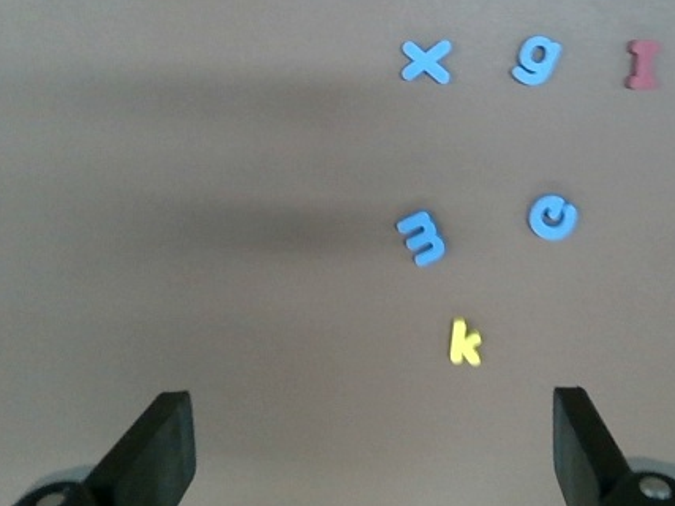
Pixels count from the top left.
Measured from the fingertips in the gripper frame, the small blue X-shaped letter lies 0.7 inches right, 4.2 inches up and 10.3 inches forward.
